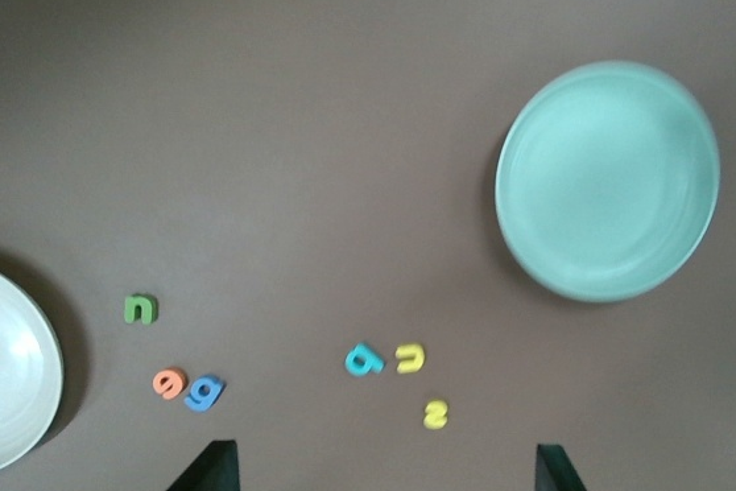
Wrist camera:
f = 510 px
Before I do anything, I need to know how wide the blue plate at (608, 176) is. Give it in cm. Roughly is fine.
20 cm

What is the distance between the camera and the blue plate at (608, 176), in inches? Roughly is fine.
18 in

